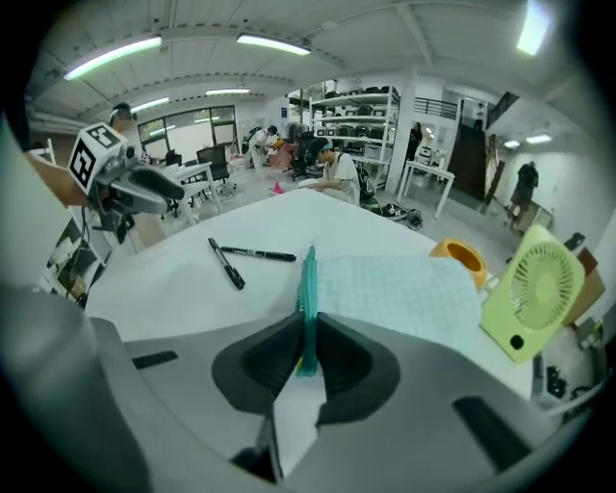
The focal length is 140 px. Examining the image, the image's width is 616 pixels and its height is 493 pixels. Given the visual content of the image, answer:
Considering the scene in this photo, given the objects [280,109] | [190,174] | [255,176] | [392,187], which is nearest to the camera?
[190,174]

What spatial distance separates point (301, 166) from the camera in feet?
10.807

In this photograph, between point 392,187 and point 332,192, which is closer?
point 332,192

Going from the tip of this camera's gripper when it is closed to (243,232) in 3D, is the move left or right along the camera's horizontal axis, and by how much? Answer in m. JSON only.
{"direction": "left", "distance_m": 0.132}

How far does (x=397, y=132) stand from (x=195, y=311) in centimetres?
350.4

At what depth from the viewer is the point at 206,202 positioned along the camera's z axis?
2565mm

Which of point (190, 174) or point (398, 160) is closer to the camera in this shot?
point (190, 174)

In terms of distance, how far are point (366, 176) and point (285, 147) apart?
259.7 centimetres

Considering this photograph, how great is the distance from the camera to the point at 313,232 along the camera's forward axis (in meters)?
0.295

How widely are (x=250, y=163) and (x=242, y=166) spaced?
385mm

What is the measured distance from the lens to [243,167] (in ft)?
16.660

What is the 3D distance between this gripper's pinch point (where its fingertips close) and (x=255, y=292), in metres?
0.103

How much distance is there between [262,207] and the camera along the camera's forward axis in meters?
0.386

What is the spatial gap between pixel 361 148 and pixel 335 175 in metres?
2.617

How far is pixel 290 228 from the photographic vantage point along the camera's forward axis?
306 mm

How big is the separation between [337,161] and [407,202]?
1.928 m

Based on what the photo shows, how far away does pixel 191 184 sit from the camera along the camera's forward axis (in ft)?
4.828

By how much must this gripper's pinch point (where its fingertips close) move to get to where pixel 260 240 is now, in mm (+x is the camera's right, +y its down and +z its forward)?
(-88, -61, 168)

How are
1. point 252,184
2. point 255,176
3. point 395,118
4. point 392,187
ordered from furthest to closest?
1. point 255,176
2. point 252,184
3. point 392,187
4. point 395,118

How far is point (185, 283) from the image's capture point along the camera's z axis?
7.28 inches

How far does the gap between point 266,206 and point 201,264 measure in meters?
0.233

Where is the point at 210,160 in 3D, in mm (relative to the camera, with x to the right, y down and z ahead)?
(-1671, -1416, 1981)

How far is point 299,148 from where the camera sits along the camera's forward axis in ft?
10.249

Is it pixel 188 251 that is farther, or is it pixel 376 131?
pixel 376 131

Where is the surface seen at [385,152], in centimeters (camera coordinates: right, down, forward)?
(143.3, -172.6, 230.0)

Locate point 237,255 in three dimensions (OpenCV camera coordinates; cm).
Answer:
(-12.6, 2.0, 24.0)
